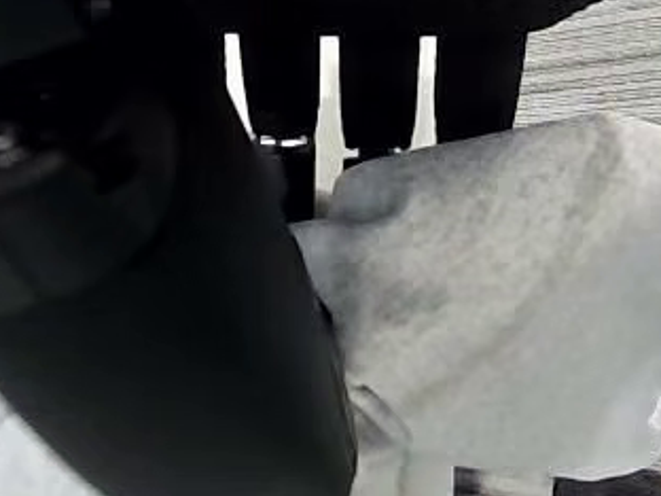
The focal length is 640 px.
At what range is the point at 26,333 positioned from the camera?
0.066 meters

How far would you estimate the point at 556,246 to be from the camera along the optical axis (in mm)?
87

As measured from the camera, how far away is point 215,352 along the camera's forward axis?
0.238ft

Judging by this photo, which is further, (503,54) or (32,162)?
(503,54)

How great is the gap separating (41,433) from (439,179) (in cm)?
6.1

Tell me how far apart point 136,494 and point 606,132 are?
0.250 ft

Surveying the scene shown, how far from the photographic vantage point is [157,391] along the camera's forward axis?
7.3cm

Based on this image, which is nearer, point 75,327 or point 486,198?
point 75,327

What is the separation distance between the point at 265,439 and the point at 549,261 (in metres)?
0.044

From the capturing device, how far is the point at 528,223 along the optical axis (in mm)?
88

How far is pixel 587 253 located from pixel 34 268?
68 mm

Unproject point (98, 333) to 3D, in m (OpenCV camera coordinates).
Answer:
(-0.024, 0.009, 0.066)

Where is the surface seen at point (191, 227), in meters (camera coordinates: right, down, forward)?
(-0.014, -0.002, 0.064)

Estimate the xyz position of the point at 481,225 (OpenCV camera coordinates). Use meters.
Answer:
(0.021, -0.003, 0.089)

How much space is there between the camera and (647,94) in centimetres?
61.7

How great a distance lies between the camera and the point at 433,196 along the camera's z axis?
3.61 inches

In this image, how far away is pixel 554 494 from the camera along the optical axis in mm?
564

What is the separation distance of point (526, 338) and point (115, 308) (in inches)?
2.35

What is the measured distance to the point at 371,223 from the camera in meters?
0.094
